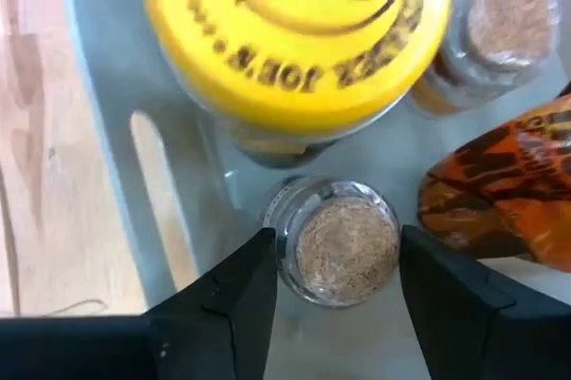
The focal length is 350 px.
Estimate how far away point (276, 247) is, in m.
0.097
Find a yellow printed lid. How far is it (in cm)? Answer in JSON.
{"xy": [299, 64], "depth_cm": 5.5}
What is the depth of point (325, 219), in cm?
9.9
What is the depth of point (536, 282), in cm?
17.3
